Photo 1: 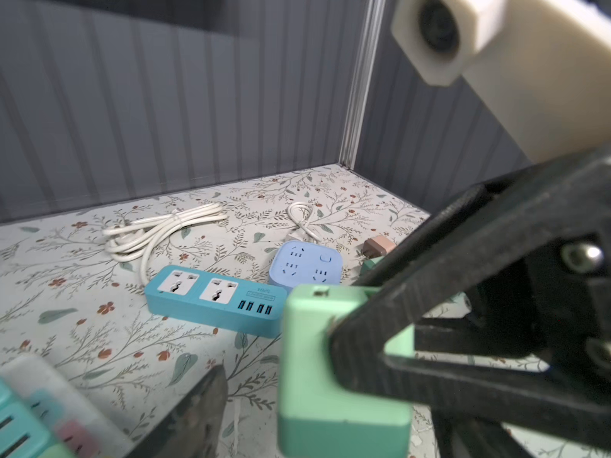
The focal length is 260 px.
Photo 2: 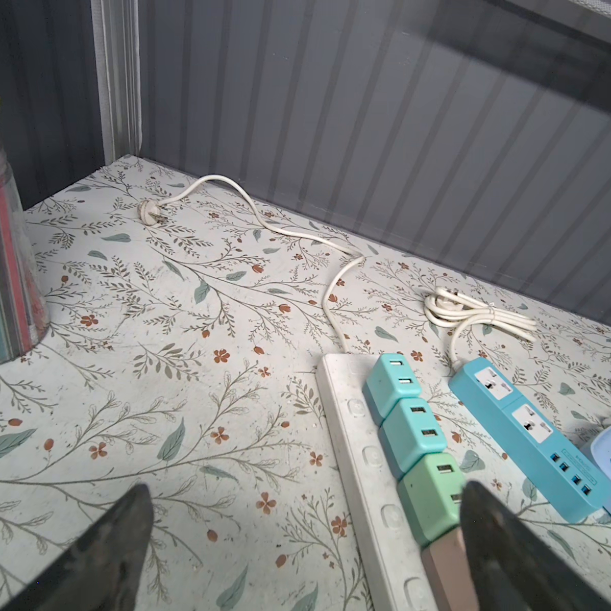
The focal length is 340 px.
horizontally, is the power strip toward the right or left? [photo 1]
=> Left.
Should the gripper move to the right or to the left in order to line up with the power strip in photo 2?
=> Right.
